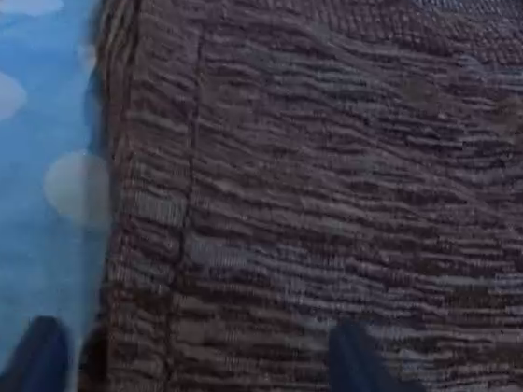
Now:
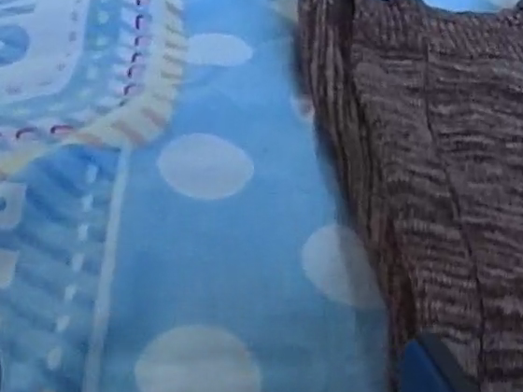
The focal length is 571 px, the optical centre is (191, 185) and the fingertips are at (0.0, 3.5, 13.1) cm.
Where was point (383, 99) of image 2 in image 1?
[160, 19]
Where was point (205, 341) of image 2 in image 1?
out of view
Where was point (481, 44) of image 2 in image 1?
[284, 1]
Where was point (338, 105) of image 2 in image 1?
[114, 50]
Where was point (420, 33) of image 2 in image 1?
out of view
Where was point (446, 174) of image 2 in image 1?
[197, 86]
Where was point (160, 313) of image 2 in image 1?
out of view
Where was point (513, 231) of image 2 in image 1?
[252, 143]
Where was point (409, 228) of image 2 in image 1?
[137, 117]
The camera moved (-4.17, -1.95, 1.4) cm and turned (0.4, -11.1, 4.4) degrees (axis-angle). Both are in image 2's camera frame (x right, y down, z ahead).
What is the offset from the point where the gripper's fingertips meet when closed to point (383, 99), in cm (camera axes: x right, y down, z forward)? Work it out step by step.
Match in image 1: (160, 19)
Lens distortion: too large to triangulate
Estimated depth ≈ 18.3 cm
Right of the camera ≈ 6.5 cm
Down from the camera ≈ -2.9 cm
From the fingertips = (right, down, depth) − fingertips = (6.5, -2.9, 18.3) − (0.0, 3.5, 13.1) = (6.5, -6.4, 5.2) cm
Is that point where the fingertips would close? no
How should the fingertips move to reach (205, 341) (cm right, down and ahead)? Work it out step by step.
Match in image 1: out of view, so can't triangulate
Estimated depth ≈ 14.0 cm
Right of the camera = (x − centre x) × depth / focal length = (205 − 191) × 14.0 / 571 = 0.3 cm
Down from the camera = (y − centre y) × depth / focal length = (341 − 185) × 14.0 / 571 = 3.8 cm
From the fingertips = (right, down, depth) − fingertips = (0.3, 3.8, 14.0) − (0.0, 3.5, 13.1) = (0.3, 0.3, 0.9) cm
Is that point where the fingertips would close? maybe
